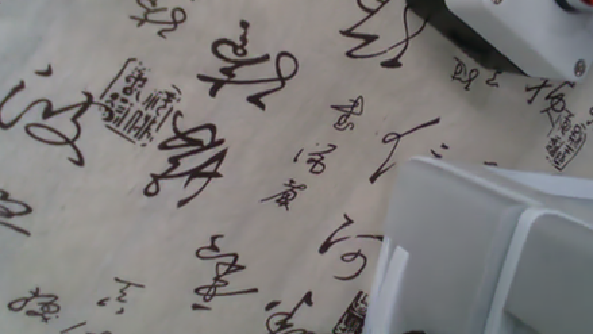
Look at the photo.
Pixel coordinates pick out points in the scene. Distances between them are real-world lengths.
**I want to know how far pixel [253, 306] is from pixel [339, 11]. No need to be exact.**
15 centimetres

**Could you estimate how far pixel [258, 160] is from the camera? No need to be exact.**
28 centimetres

**How far into the scene is pixel [295, 65], counting from the camera? No need to be exact.**
28 centimetres

**What's the spatial distance between pixel [295, 65] and pixel [177, 19]? No need to be exact.**
5 centimetres

**Estimate how far from the lens pixel [253, 306] is. No need to be exact.**
30 centimetres

**Looking at this photo, what's the depth of pixel [339, 11]? No need to be exact.**
28 centimetres

